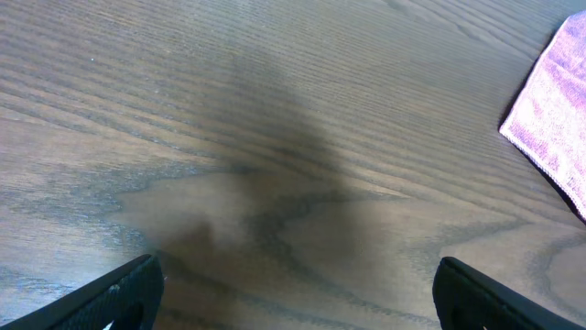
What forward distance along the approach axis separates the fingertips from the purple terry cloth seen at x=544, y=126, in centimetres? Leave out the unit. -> 19.5
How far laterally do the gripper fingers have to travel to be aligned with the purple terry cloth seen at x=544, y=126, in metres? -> right 0.236
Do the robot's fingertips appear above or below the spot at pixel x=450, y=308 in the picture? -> above
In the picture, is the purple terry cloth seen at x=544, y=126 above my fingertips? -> yes
